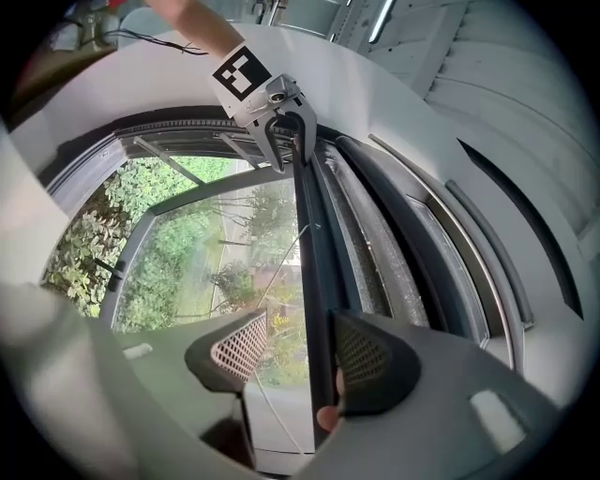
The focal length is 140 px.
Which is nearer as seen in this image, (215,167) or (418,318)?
(418,318)

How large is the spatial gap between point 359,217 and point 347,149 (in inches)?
10.84

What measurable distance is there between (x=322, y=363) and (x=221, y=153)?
539 millimetres

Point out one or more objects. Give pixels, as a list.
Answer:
- grey mesh strip (241,351)

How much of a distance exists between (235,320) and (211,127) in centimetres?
45.4

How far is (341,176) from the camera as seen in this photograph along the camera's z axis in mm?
209

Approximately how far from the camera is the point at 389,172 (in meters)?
0.494

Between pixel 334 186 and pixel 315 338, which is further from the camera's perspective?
pixel 334 186

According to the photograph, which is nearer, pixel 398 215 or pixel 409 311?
pixel 409 311

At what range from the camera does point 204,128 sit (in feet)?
0.932

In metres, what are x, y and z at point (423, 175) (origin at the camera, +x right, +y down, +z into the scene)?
(0.249, -0.130, 0.218)

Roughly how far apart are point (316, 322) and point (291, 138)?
43.8 cm

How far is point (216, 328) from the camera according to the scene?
2.37 inches

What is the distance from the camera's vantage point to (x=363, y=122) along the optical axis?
0.338 metres

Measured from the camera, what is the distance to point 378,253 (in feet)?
0.442

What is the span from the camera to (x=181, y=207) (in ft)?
1.540

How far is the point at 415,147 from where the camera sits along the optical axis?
1.275 feet

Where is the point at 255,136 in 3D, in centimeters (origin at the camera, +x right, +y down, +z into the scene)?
(-6.8, -16.1, 18.7)
